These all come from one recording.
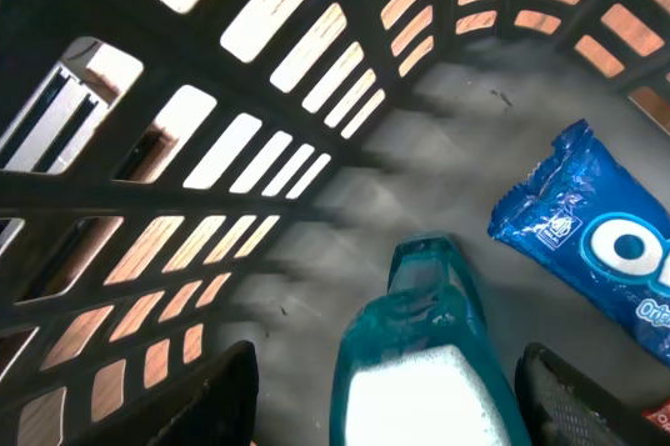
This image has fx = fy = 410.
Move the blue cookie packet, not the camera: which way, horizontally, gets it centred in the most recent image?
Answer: Left
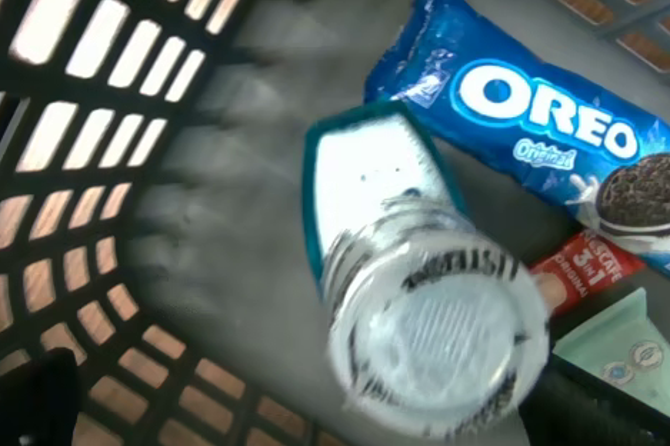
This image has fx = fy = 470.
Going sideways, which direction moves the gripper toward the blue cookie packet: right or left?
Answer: Right
